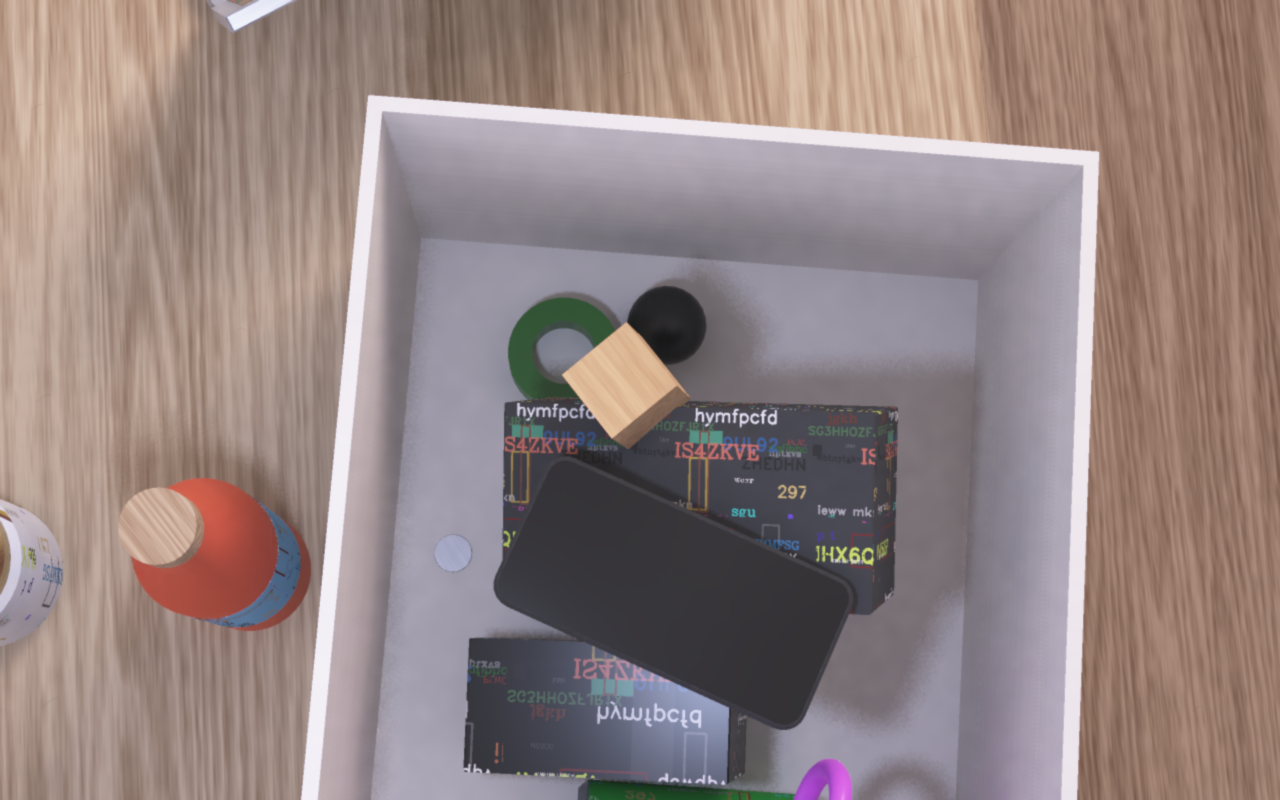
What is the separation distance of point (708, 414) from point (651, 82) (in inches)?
9.83

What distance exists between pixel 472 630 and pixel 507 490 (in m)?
0.128

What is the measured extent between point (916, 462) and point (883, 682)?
0.369ft

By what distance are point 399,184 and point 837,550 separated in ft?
0.840

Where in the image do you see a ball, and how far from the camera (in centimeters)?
(669, 323), 99.1 centimeters

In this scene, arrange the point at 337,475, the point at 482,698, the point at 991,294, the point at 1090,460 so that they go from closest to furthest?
the point at 337,475 → the point at 482,698 → the point at 991,294 → the point at 1090,460

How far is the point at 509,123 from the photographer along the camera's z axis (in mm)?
825

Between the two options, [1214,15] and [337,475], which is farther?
[1214,15]

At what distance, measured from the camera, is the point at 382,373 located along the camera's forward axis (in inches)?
35.29

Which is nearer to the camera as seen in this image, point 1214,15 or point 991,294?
point 991,294

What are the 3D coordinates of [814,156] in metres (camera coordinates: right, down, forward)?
(0.073, -0.102, 0.841)

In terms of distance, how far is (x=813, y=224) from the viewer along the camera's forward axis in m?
0.952

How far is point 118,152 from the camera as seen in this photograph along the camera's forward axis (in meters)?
1.039

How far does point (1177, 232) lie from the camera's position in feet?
6.229

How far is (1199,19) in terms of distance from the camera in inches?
76.10

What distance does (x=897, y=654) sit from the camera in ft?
3.308

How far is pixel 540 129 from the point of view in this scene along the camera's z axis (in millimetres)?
830

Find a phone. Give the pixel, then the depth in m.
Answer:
(674, 592), 0.852 m

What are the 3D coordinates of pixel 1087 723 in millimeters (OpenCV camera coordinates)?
(405, 293, 1823)
